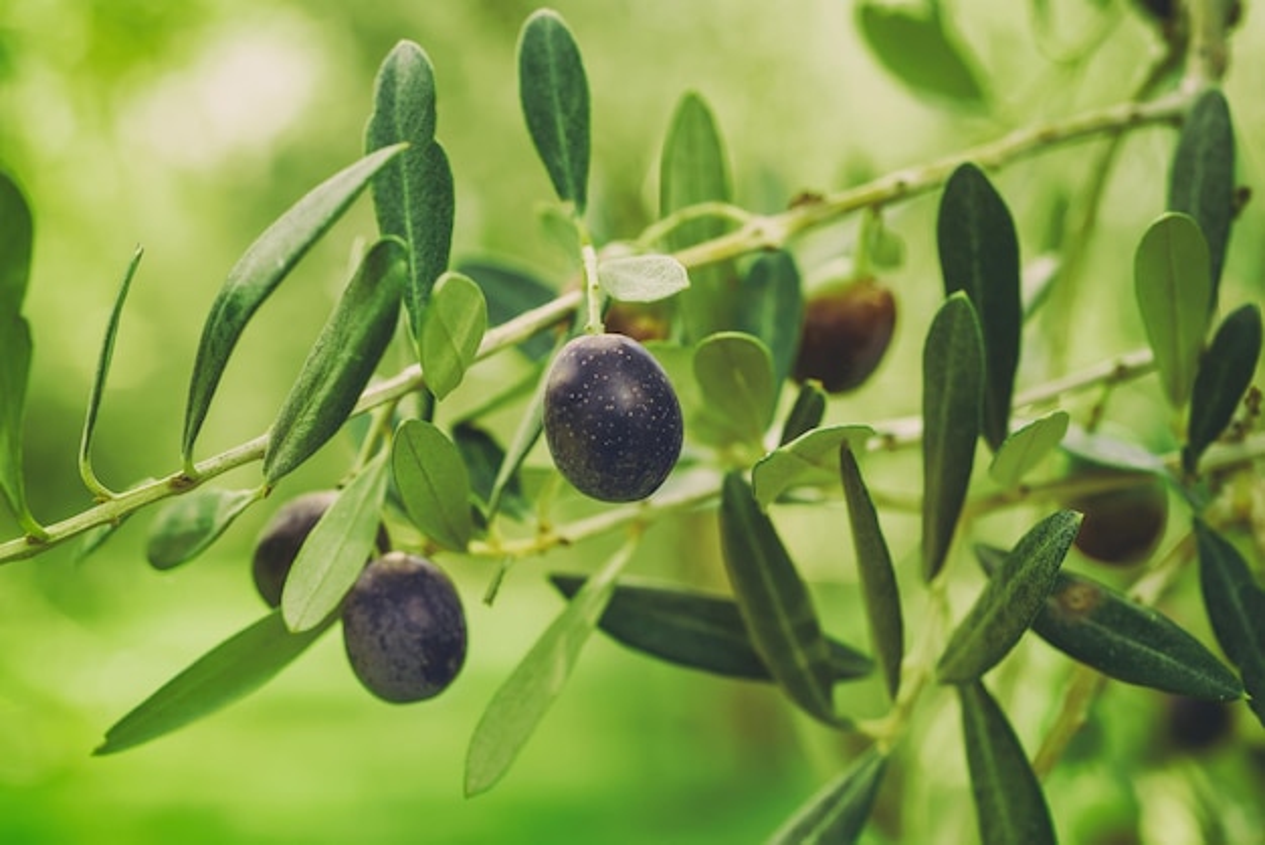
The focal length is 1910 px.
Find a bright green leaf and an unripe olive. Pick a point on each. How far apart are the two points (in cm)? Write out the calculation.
Bright green leaf: pixel (556, 104), depth ≈ 25.9 cm
Unripe olive: pixel (611, 417), depth ≈ 21.6 cm
Difference in the image plane ≈ 4.3 cm
Depth difference = 25.9 − 21.6 = 4.3 cm
Total distance = √(difference in the image plane² + depth difference²) = √(4.3² + 4.3²) = 6.1 cm
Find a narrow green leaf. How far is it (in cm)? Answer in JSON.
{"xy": [696, 631], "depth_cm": 27.2}
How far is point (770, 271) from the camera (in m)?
0.279
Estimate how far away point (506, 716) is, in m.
0.245
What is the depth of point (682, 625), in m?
0.272
